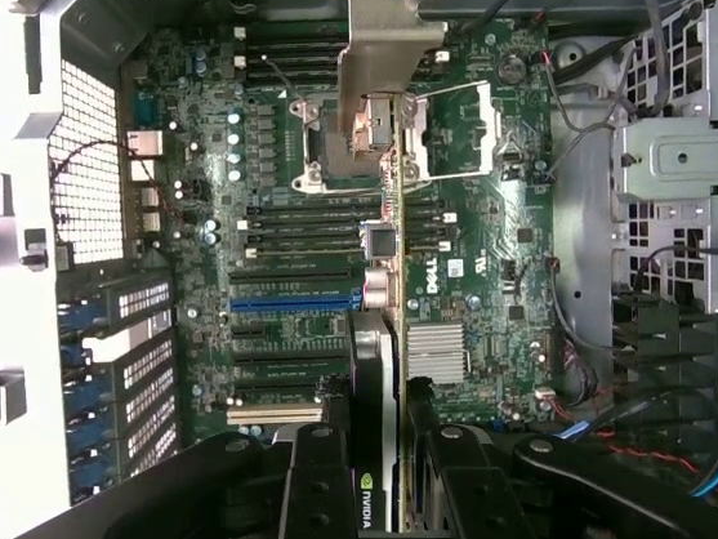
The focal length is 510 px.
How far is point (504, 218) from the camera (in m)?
0.379
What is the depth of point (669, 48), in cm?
33.7
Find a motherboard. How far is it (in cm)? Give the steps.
Position in the image: (279, 213)
Edges: (147, 236), (550, 219)
Apparent size = √((550 − 147)² + (236 − 219)²) = 403 px
True size ≈ 29.8 cm
Distance from the camera = focal length × true size / apparent size = 510 × 29.8 / 403 = 37.7 cm
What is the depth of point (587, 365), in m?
0.384
